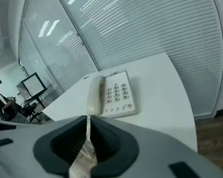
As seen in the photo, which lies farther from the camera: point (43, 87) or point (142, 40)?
point (43, 87)
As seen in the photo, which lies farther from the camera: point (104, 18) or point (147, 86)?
point (104, 18)
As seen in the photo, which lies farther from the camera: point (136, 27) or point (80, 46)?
point (80, 46)
